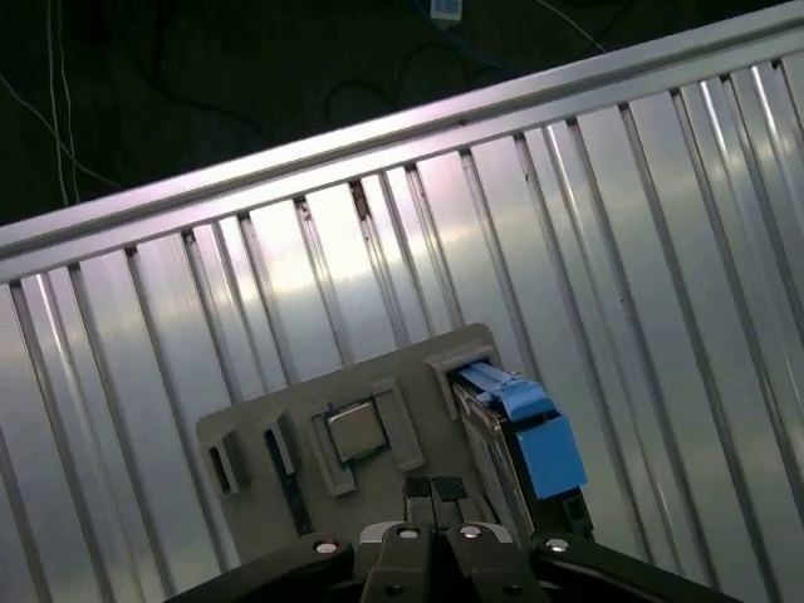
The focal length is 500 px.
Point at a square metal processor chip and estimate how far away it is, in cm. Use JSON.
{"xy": [358, 431], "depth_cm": 32.4}
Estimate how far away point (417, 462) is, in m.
0.32
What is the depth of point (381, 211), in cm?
34.5
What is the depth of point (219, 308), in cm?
34.0
